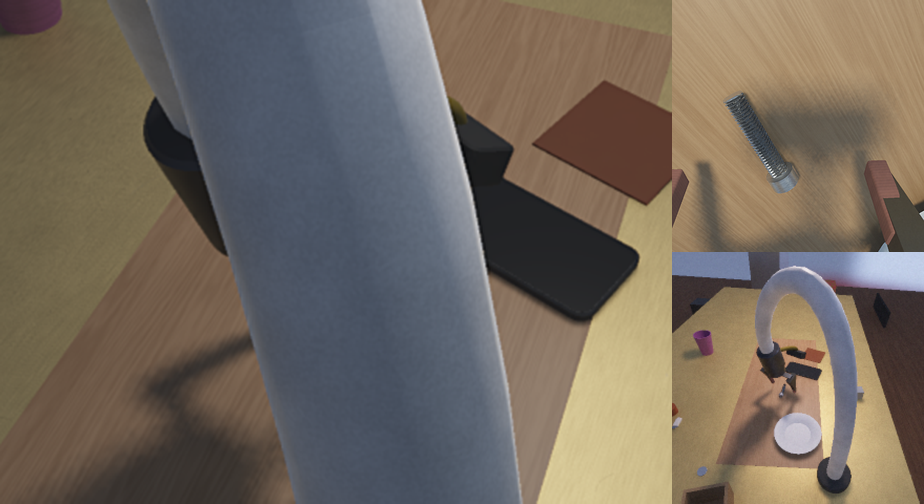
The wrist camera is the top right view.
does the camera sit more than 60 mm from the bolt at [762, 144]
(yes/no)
Yes
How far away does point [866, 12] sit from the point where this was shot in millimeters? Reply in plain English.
From the lens, point [866, 12] is about 123 mm away.
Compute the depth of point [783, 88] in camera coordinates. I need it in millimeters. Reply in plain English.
From the lens, point [783, 88] is about 134 mm away.
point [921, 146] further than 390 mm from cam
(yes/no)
No
